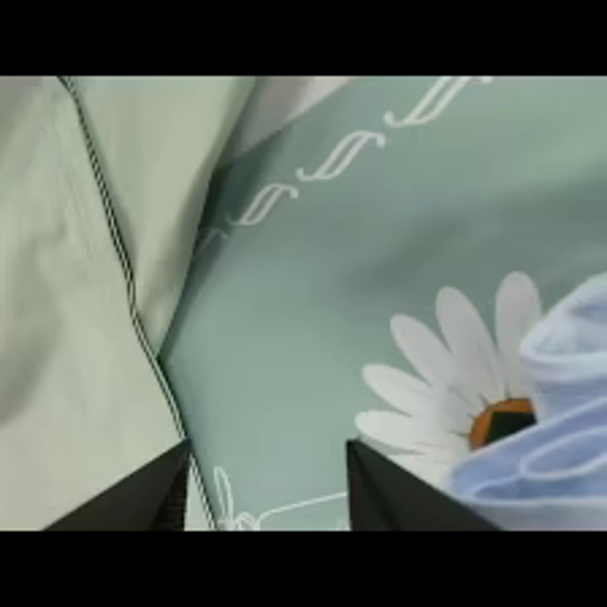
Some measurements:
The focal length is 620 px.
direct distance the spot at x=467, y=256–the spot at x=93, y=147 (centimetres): 16.7
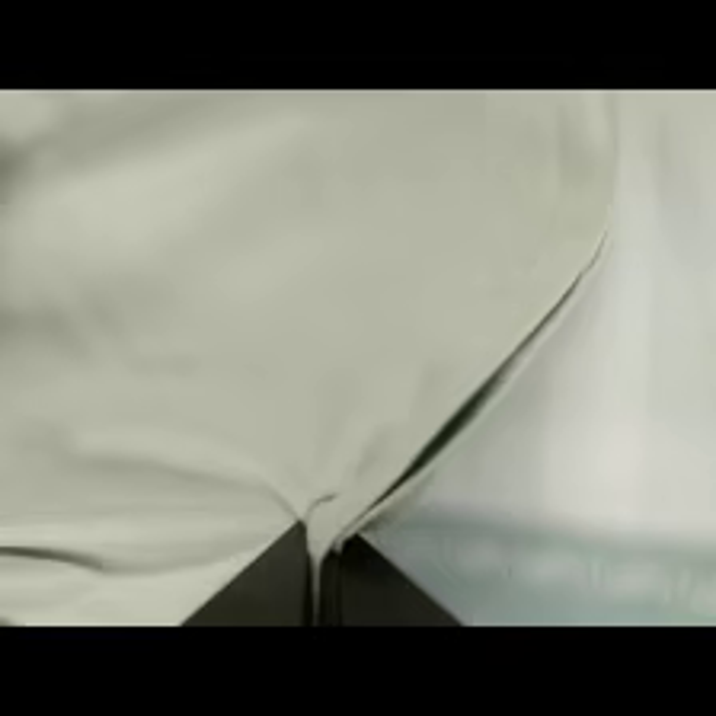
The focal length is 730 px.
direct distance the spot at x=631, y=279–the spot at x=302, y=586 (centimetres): 19.5
